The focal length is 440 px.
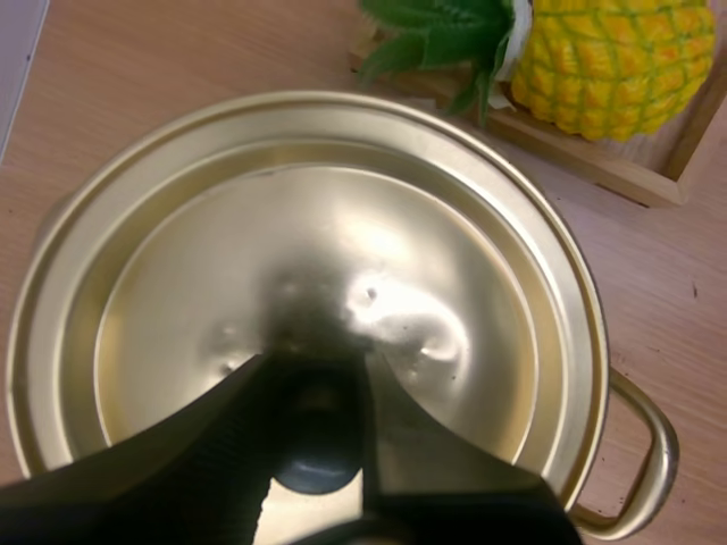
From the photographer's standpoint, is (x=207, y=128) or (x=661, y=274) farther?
(x=661, y=274)

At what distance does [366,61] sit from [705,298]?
7.93 inches

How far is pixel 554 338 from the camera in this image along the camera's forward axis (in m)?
0.13

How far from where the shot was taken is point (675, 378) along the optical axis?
225 mm

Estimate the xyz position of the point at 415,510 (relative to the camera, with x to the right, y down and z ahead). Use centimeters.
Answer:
(0.5, 2.6, 4.8)

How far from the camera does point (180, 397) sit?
0.13m

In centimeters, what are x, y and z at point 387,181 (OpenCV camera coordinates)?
(0.5, -2.6, 12.7)

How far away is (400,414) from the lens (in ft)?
0.27

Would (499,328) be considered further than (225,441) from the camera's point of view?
Yes

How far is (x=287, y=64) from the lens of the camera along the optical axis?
0.21m

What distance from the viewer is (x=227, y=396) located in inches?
3.69

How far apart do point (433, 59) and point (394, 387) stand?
11.0 cm

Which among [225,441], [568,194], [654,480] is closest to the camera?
[225,441]

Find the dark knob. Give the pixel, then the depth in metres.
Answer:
(316, 459), 0.112 metres

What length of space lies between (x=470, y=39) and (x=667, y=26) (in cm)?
6.2

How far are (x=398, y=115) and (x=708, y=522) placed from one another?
0.894ft

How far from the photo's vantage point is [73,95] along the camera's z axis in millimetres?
216

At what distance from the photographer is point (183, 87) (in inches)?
8.43
